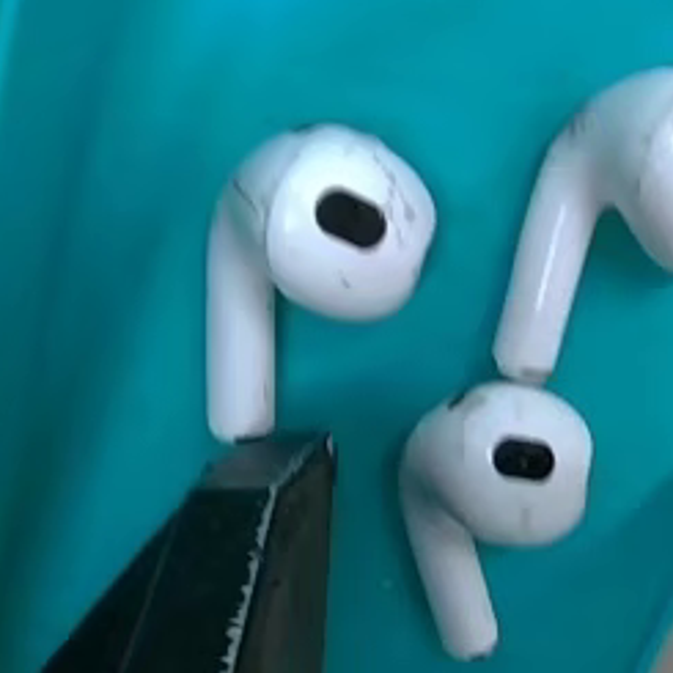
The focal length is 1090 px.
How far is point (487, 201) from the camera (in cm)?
9.5
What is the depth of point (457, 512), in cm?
9.8
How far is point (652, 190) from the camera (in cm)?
8.7
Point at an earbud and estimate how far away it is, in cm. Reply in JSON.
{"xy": [320, 215], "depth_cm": 8.4}
